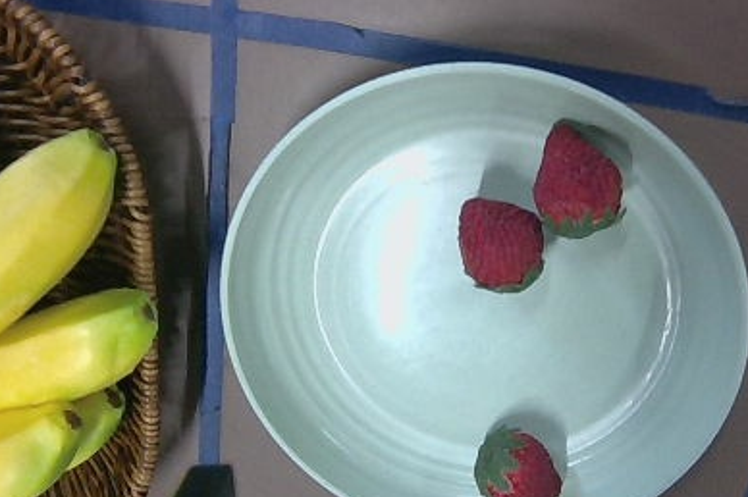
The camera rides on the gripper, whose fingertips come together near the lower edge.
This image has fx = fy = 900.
How far does the camera sit from the plate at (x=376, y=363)?

Approximately 36.5 cm

Which way is the plate, left or right of the gripper jaws?

Left

